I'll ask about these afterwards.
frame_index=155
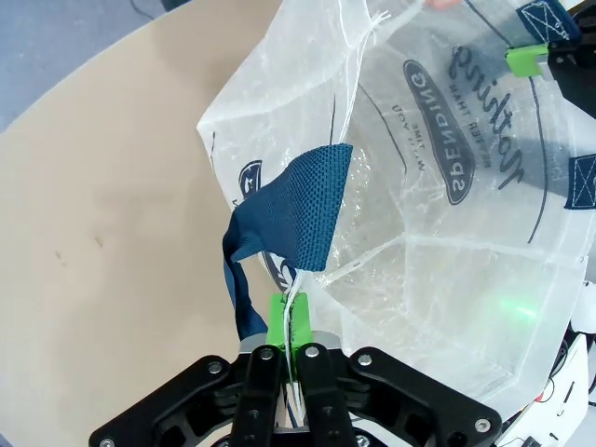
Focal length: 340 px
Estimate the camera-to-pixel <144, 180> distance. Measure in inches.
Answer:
Its depth is about 13 in.
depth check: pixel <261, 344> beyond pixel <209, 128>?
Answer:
No
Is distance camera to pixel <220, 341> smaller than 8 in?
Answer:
No
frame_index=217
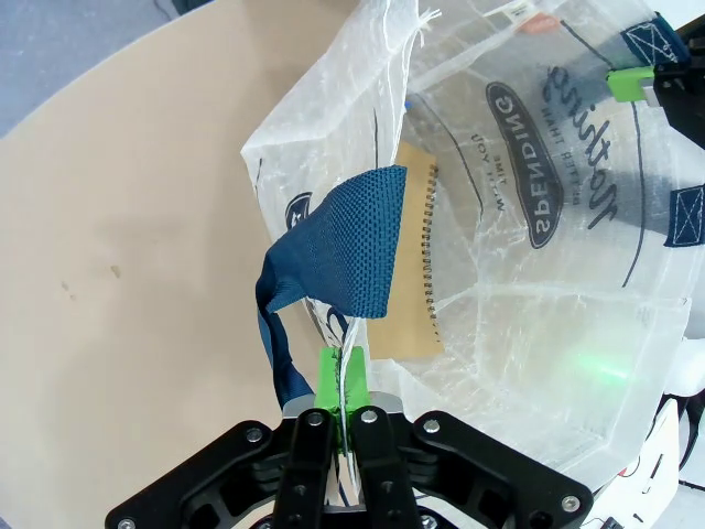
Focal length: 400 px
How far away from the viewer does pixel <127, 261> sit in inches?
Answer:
About 13 in from the camera.
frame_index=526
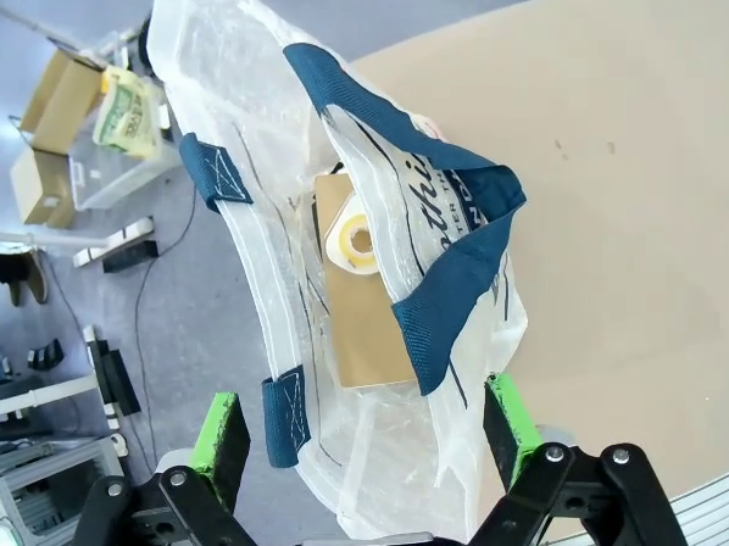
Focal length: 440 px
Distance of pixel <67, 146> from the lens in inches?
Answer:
The depth is 61 in.
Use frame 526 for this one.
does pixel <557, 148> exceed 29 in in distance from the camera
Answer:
No
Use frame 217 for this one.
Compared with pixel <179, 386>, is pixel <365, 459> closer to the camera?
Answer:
Yes
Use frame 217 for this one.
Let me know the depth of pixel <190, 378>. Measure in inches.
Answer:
14 in.
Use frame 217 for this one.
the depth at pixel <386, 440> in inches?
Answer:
I'd estimate 4 in.
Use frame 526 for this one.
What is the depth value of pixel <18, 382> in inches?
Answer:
75 in from the camera.
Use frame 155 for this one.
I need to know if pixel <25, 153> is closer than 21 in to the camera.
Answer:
Yes
